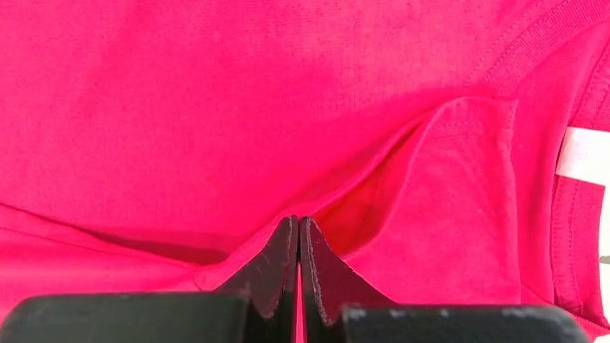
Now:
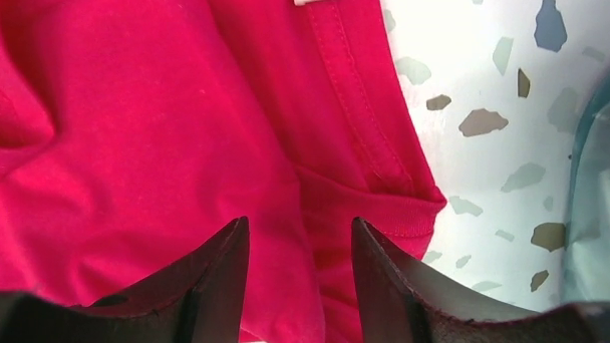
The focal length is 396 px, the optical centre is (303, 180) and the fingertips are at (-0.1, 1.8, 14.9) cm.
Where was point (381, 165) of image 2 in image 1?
[562, 289]
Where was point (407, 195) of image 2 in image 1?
[577, 314]
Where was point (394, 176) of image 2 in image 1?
[570, 299]
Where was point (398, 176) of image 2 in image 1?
[573, 300]
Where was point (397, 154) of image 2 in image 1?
[578, 286]
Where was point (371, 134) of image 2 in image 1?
[564, 267]
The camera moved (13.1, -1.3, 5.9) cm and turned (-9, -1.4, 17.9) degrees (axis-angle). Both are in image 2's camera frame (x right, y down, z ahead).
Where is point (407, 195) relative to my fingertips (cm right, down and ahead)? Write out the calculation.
Match in image 1: (577, 314)
Lens distortion: small
Without the rotation = (577, 314) rotated by (9, 1.4, -17.9) degrees = (603, 160)
Shift in x = 603 - 407 = 196 px
Pixels from centre = 603 - 303 = 300 px
Depth = (focal length × move right - pixels from centre × move ahead) / shift = (396 × 13.1 - 300 × 5.9) / 196 = (5187.6 - 1770) / 196 = 3417.6 / 196 = 17.4 cm
Right of the camera = (x - centre x) × depth / focal length = (407 - 303) × 17.4 / 396 = 4.6 cm
Down from the camera = (y - centre y) × depth / focal length = (195 - 180) × 17.4 / 396 = 0.7 cm
Offset = (right, down, depth) - fingertips = (4.6, 0.7, 17.4) - (-0.1, 1.8, 14.9) = (4.7, -1.1, 2.5) cm
Between the fingers? no
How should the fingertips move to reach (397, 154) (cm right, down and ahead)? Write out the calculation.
Match in image 1: (578, 286)
Lens distortion: small
Without the rotation = (578, 286) rotated by (9, 1.4, -17.9) degrees = (599, 133)
Shift in x = 599 - 397 = 202 px
Pixels from centre = 599 - 303 = 296 px
Depth = (focal length × move right - pixels from centre × move ahead) / shift = (396 × 13.1 - 296 × 5.9) / 202 = (5187.6 - 1746.4) / 202 = 3441.2 / 202 = 17.0 cm
Right of the camera = (x - centre x) × depth / focal length = (397 - 303) × 17.0 / 396 = 4.0 cm
Down from the camera = (y - centre y) × depth / focal length = (154 - 180) × 17.0 / 396 = -1.1 cm
Offset = (right, down, depth) - fingertips = (4.0, -1.1, 17.0) - (-0.1, 1.8, 14.9) = (4.1, -2.9, 2.1) cm
Between the fingers? no
